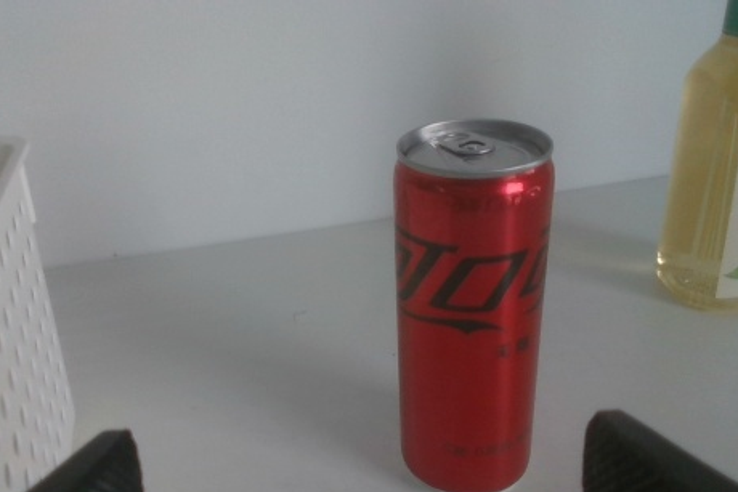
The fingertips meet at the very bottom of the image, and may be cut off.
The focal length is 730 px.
How far past the fingertips, in the pointing direction, is the can seen at <472, 305>? Give it in cm. A rough figure will do. Just the number.
Answer: 13
Follow the gripper's pointing line: does it get within 3 centimetres of the can seen at <472, 305>? (Y/N)
Answer: N
